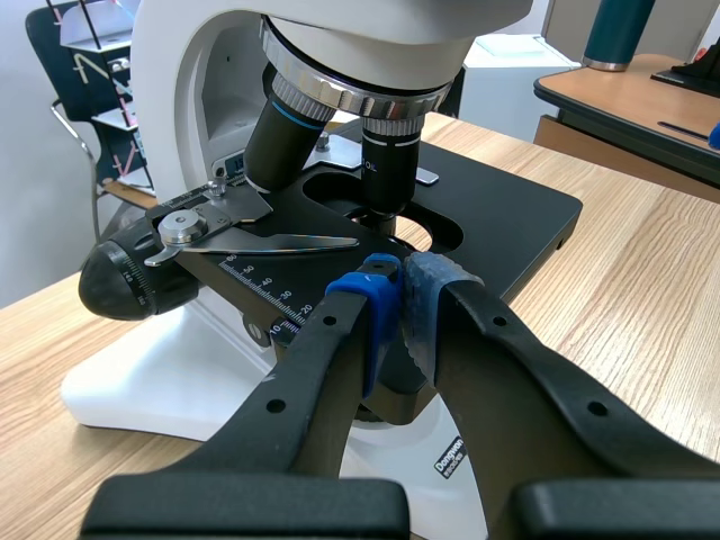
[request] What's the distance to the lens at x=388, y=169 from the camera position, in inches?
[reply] 6.7 inches.
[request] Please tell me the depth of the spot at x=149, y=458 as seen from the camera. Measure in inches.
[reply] 11.6 inches.
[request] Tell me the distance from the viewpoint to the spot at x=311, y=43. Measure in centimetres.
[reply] 13.0 centimetres.
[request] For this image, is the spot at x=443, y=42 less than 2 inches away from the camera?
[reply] No.
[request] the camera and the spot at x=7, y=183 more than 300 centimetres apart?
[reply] No.
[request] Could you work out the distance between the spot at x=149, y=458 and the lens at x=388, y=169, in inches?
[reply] 10.1 inches.
